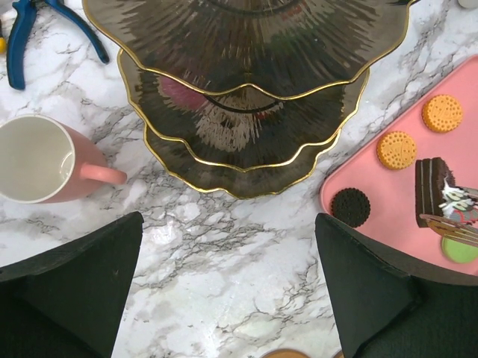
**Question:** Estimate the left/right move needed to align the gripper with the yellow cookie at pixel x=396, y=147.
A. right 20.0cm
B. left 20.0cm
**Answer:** A

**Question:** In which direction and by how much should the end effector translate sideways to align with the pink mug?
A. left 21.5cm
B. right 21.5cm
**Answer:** A

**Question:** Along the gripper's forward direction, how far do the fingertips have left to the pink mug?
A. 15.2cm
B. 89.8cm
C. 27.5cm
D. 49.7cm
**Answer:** A

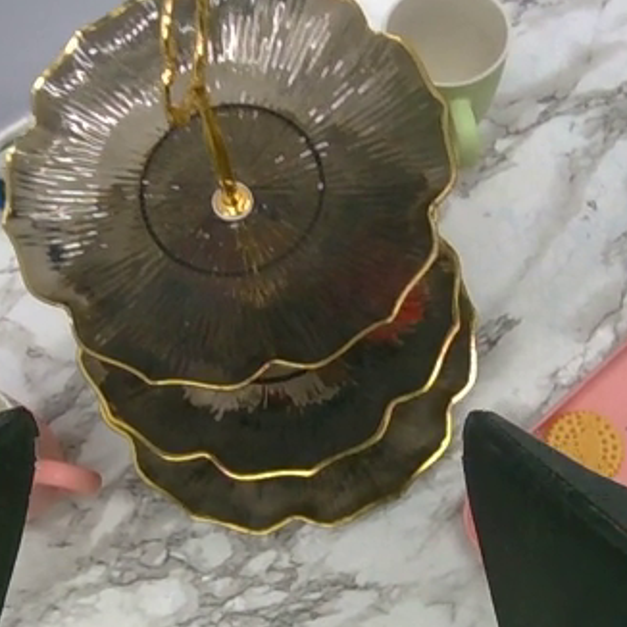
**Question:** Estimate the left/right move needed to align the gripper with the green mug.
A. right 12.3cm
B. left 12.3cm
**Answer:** A

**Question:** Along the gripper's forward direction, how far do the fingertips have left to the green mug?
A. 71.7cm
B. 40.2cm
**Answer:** B

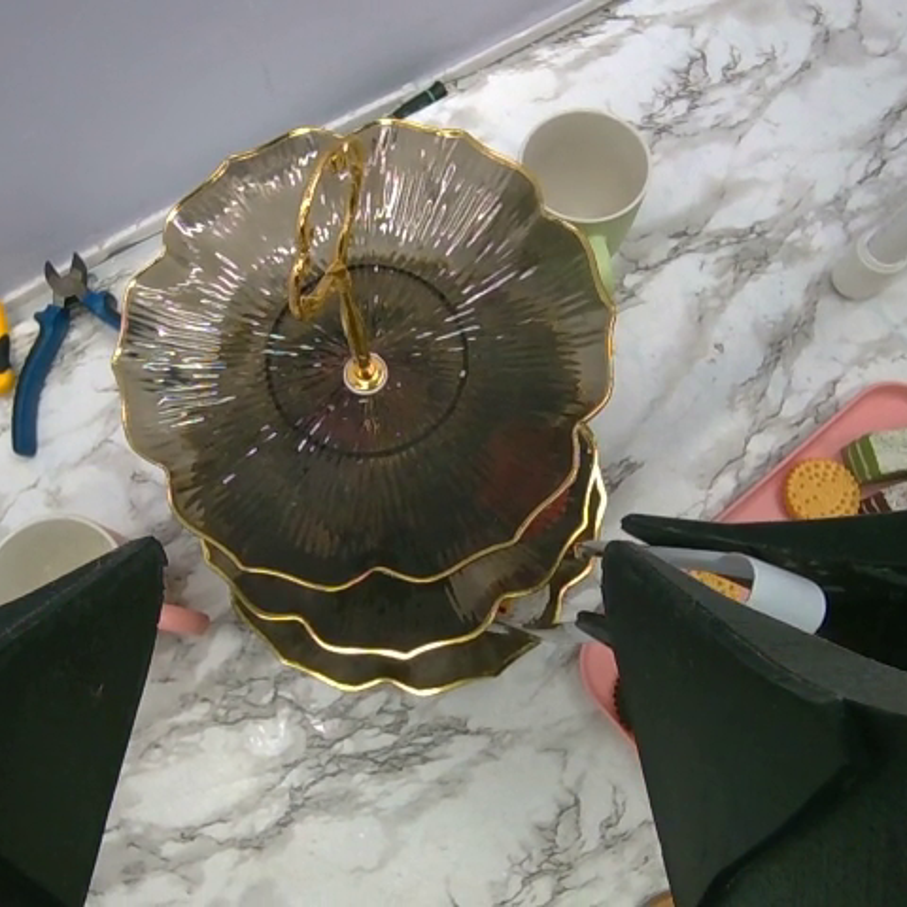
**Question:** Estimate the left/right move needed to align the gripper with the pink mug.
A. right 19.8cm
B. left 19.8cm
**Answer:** B

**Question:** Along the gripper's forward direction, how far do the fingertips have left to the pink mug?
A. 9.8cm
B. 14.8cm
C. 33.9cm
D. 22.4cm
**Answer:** B

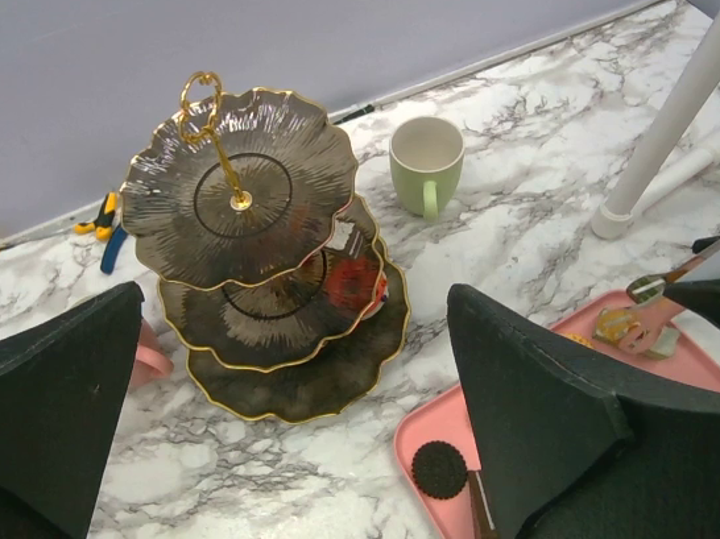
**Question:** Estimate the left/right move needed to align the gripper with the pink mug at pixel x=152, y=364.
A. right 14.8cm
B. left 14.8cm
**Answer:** B

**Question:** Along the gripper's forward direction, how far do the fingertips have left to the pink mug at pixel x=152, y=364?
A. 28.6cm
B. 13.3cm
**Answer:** B

